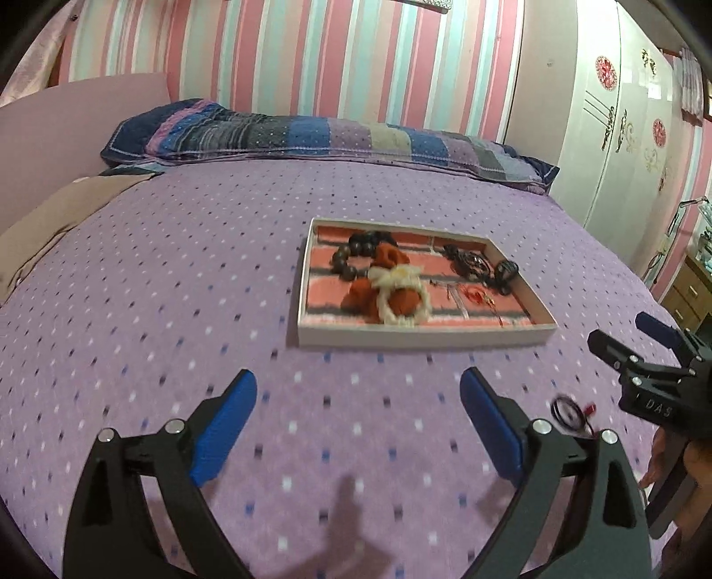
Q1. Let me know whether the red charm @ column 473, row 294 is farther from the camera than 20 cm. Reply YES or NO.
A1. YES.

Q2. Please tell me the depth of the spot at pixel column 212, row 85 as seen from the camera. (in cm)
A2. 115.8 cm.

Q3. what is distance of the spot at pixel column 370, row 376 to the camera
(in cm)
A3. 25.0 cm.

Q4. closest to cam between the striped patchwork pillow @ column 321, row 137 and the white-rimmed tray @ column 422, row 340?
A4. The white-rimmed tray.

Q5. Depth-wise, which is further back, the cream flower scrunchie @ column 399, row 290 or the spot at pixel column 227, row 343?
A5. The cream flower scrunchie @ column 399, row 290.

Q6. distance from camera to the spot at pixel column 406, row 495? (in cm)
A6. 16.0 cm.

